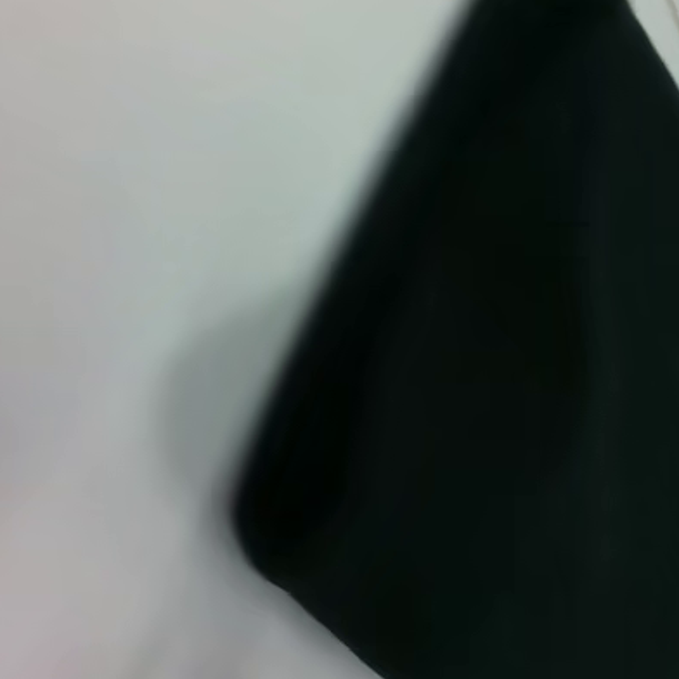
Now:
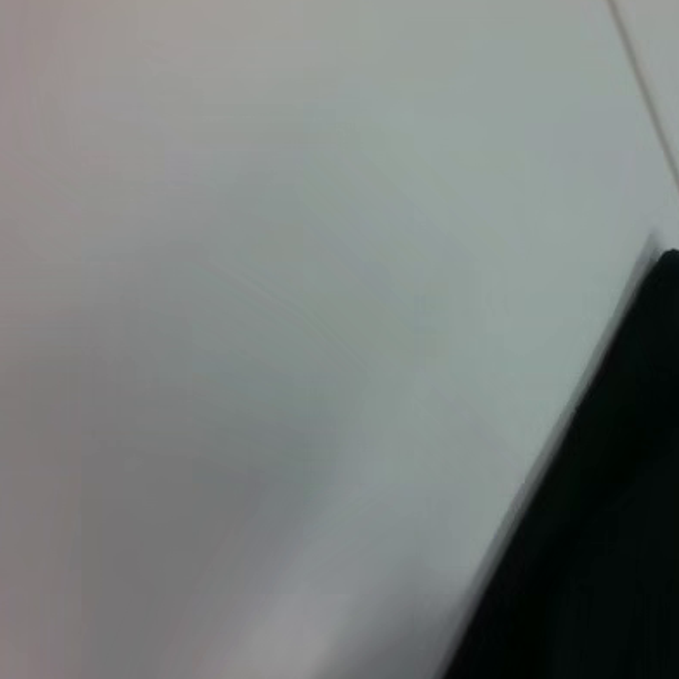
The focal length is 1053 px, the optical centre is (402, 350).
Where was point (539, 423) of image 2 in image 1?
[413, 64]
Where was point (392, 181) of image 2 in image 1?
out of view
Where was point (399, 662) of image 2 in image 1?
[261, 296]
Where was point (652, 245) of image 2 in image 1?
out of view
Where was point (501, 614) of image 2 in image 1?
[374, 252]
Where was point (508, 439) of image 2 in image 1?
[375, 79]
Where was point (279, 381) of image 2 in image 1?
[82, 7]
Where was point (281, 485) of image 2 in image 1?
[99, 118]
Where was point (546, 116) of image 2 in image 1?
out of view
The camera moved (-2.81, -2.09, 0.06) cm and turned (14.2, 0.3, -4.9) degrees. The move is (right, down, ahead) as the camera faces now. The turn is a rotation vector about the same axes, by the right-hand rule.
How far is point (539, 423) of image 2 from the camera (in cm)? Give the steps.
In image 1: (413, 64)
Lens distortion: small
Without the rotation = (413, 64) rotated by (-14.2, -0.3, 4.9) degrees = (420, 333)
Shift in x = 420 − 539 = -119 px
Pixels from centre = 420 − 402 = 18 px
Depth = (focal length × move right − pixels from centre × move ahead) / shift = (1053 × (-2.81) − 18 × 0.06) / (-119) = (-2958.93 − 1.08) / (-119) = -2960.01 / (-119) = 24.9 cm
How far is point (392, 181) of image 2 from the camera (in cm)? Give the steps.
In image 1: out of view, so can't triangulate
Estimated depth ≈ 21.0 cm
